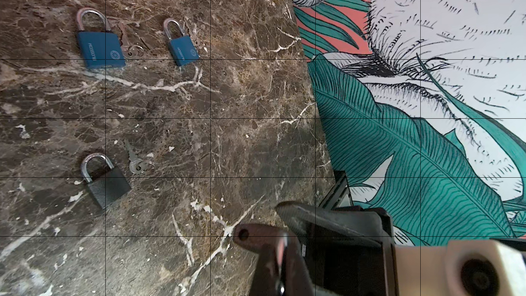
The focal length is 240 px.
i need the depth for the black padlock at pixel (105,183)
Around 249 mm
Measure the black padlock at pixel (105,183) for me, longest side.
Around 52 mm
